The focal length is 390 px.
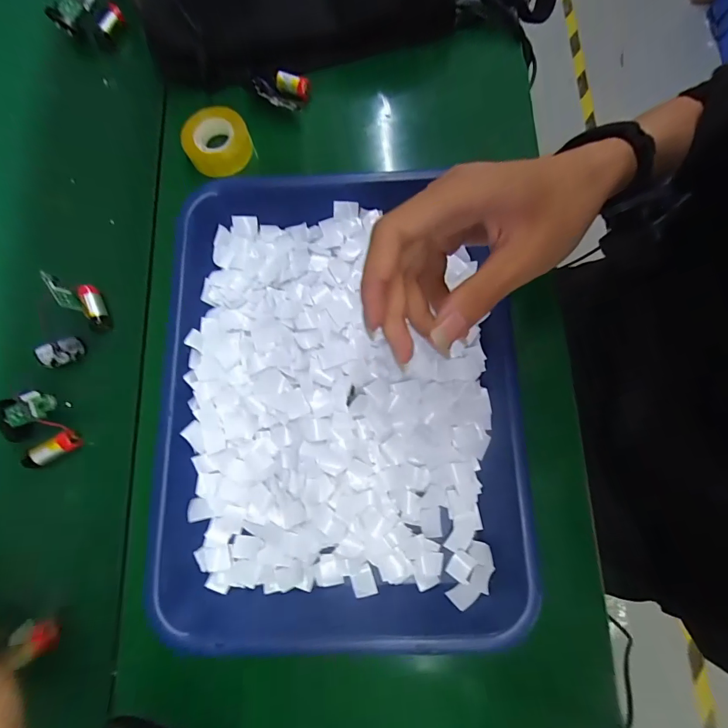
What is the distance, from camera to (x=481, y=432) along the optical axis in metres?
0.282

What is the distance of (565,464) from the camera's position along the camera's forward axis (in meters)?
0.296

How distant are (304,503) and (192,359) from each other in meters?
0.135

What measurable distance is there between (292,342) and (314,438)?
0.233 feet

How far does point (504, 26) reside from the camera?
15.14 inches

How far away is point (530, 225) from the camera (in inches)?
7.24

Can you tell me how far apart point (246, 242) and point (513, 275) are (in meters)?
0.227

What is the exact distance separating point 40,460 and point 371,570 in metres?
0.260

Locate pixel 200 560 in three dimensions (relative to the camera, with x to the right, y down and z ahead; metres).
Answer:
(-0.115, 0.138, 0.275)

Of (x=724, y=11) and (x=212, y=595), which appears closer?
(x=212, y=595)

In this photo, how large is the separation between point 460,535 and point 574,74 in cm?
178.2

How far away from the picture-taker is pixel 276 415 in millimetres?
284

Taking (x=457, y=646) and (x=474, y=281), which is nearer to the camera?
(x=474, y=281)

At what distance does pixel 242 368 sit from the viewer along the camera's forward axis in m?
0.289

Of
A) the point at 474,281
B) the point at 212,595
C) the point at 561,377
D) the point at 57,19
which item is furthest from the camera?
the point at 57,19

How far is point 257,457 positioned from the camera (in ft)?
0.954

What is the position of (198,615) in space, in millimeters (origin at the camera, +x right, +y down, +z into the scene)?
(-107, 163, 254)

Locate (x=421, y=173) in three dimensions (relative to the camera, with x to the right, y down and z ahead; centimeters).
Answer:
(4.5, -15.0, 31.0)

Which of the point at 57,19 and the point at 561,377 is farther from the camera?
the point at 57,19

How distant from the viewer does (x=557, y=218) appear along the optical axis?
185mm

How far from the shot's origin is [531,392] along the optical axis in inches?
12.17

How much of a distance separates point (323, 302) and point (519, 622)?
0.802 ft

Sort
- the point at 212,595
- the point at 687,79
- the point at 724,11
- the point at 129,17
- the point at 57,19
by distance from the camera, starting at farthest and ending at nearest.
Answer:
1. the point at 687,79
2. the point at 724,11
3. the point at 129,17
4. the point at 57,19
5. the point at 212,595
